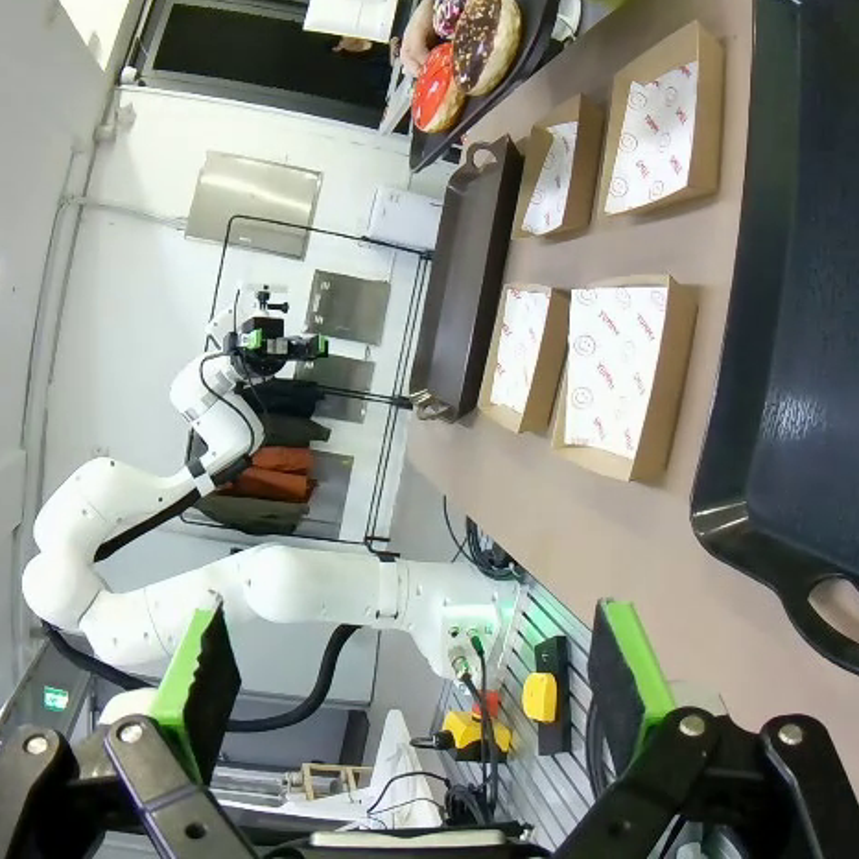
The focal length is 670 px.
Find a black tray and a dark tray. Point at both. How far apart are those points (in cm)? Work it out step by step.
Black tray: pixel (843, 467), depth ≈ 28.2 cm
Dark tray: pixel (487, 240), depth ≈ 80.2 cm
Offset in the image plane ≈ 27.8 cm
Depth offset = 80.2 − 28.2 = 52.0 cm
Total distance = √(offset in the image plane² + depth offset²) = √(27.8² + 52.0²) = 59.0 cm
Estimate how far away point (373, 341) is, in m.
4.46
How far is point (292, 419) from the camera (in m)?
4.02
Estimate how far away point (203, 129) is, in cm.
420.6
